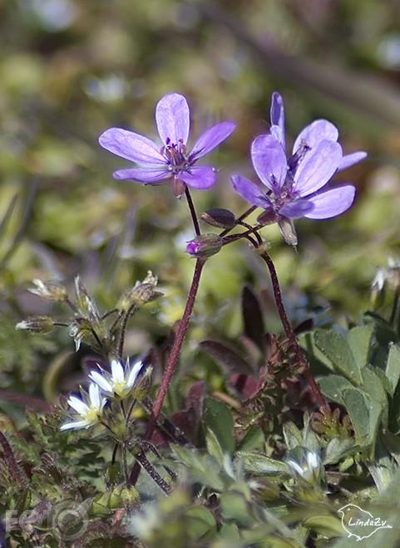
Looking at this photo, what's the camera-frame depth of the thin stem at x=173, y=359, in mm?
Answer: 125 mm.
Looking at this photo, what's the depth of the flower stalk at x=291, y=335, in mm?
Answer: 128 mm.
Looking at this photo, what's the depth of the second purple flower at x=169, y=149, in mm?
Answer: 130 mm.
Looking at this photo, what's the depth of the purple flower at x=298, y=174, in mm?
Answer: 129 mm.
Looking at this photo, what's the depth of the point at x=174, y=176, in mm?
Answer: 128 mm.
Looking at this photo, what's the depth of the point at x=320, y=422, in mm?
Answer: 129 mm.
